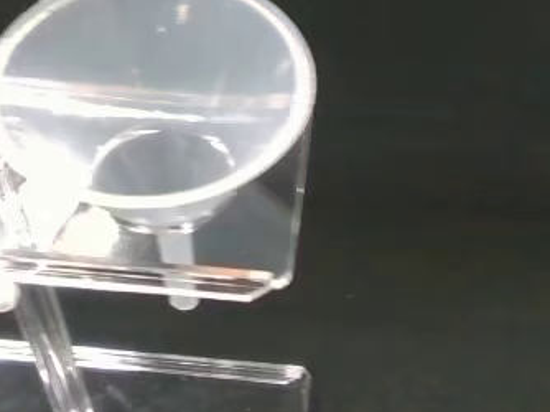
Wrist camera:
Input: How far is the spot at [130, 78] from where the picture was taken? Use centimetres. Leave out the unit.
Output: 31.8
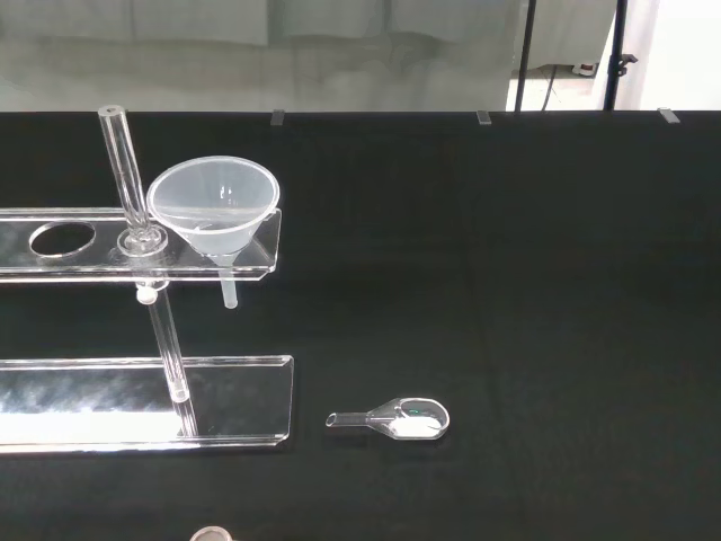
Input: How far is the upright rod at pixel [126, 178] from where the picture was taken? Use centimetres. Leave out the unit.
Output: 47.2
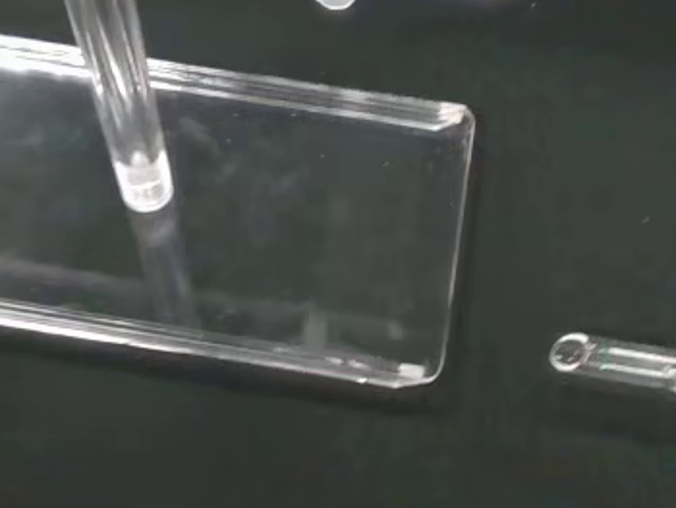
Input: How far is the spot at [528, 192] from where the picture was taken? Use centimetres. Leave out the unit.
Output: 38.3
